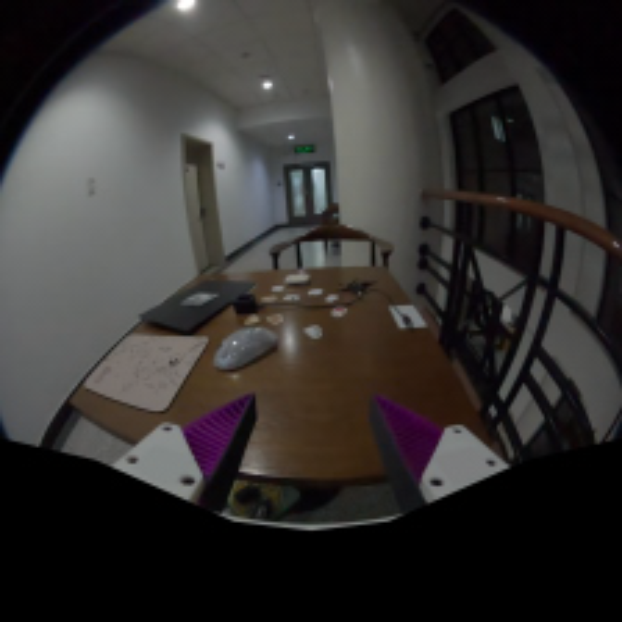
pixel of the long wooden desk - [320, 390]
camera range to point [478, 187] - 3.8 meters
mouse in view - Yes
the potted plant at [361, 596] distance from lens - No potted plant in this image
3D dist point [298, 104] to point [195, 181] - 2.5 meters
